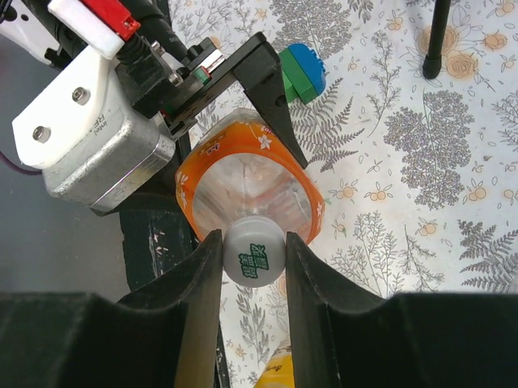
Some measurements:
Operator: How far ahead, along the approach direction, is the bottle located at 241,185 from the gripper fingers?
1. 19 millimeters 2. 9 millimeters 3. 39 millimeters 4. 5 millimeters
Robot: 3
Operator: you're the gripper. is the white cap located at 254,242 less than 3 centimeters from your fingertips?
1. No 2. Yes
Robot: 2
